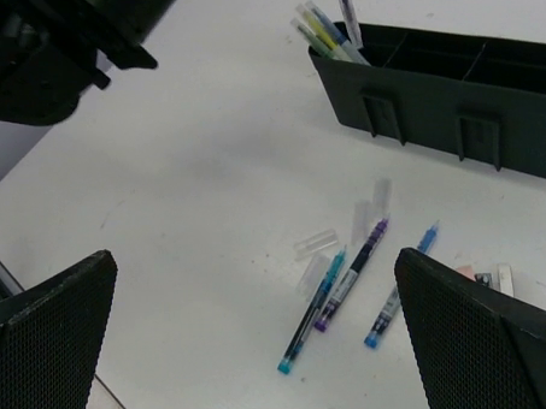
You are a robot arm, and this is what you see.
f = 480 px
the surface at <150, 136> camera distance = 0.634 m
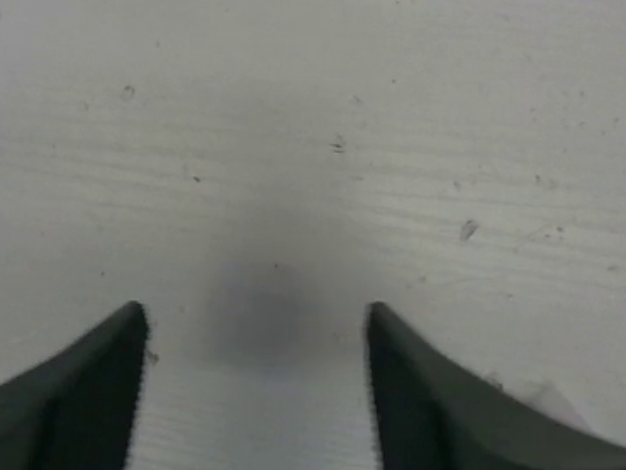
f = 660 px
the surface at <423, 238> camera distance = 0.189 m
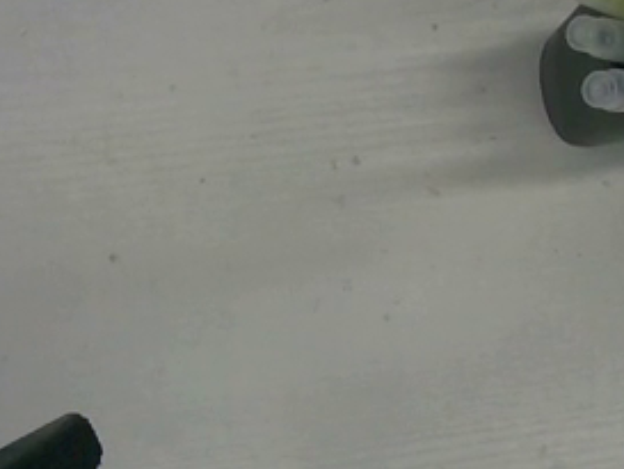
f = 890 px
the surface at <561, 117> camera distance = 0.307 m
